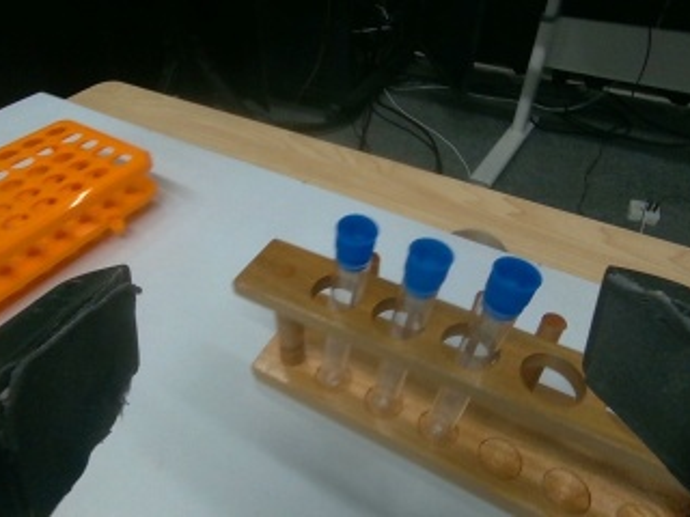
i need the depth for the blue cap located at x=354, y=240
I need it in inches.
6.9
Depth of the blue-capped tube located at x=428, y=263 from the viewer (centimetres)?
16.3
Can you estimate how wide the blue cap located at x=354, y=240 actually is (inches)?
0.5
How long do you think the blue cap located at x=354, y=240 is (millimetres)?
22
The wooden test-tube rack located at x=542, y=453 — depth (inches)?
8.7
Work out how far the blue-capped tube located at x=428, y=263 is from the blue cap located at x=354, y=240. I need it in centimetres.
2.8
